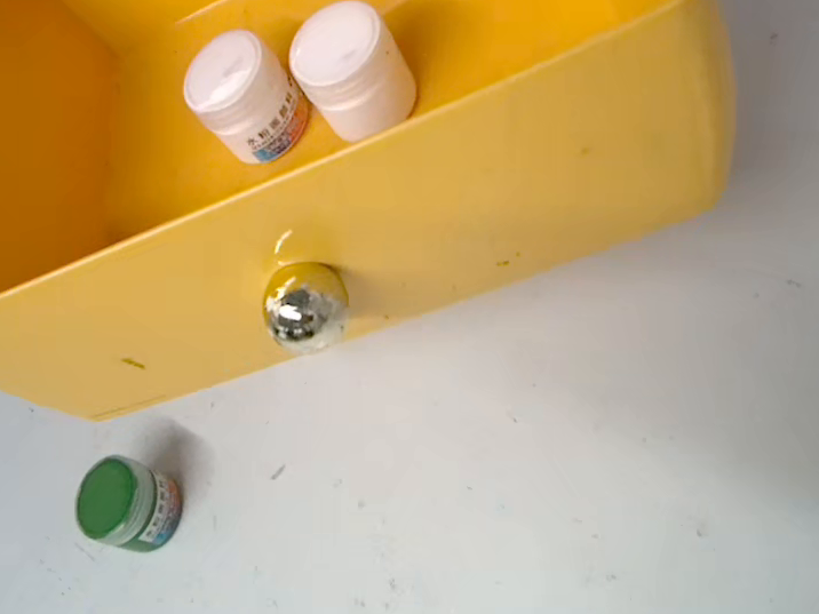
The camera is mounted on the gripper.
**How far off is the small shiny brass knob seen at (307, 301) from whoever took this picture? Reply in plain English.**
The distance from the camera to the small shiny brass knob seen at (307, 301) is 0.197 m.

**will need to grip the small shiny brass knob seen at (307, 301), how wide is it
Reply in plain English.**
The width of the small shiny brass knob seen at (307, 301) is 0.021 m.

